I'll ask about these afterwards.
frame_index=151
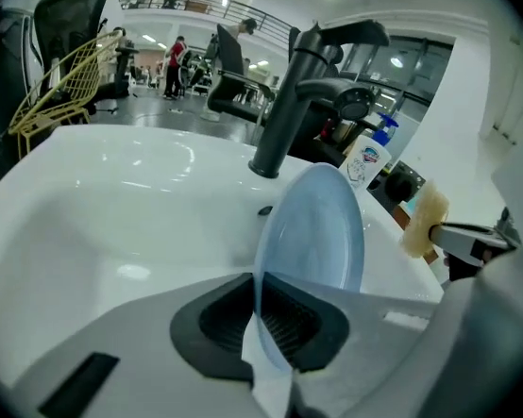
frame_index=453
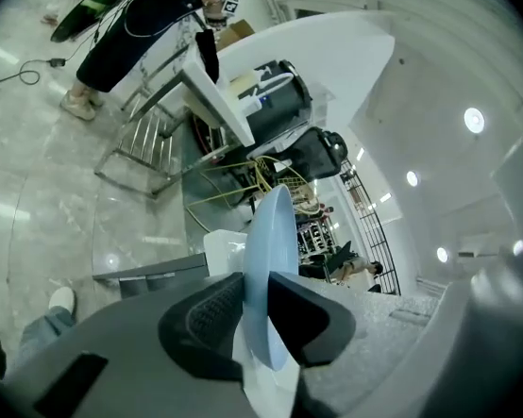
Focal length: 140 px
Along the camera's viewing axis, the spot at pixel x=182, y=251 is 76.3 centimetres out.
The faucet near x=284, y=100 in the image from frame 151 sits 14.5 centimetres from the camera.
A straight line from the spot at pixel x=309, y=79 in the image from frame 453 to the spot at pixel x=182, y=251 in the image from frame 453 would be 286.8 centimetres long.
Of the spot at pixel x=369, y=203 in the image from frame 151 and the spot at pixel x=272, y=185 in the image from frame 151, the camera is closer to the spot at pixel x=272, y=185 in the image from frame 151.
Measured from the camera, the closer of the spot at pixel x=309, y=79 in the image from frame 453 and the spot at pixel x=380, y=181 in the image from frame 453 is the spot at pixel x=309, y=79 in the image from frame 453.
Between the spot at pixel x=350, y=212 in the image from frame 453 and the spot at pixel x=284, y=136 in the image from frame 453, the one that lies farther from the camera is the spot at pixel x=350, y=212 in the image from frame 453.
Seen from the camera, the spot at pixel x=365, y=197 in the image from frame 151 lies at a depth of 33.3 centimetres.
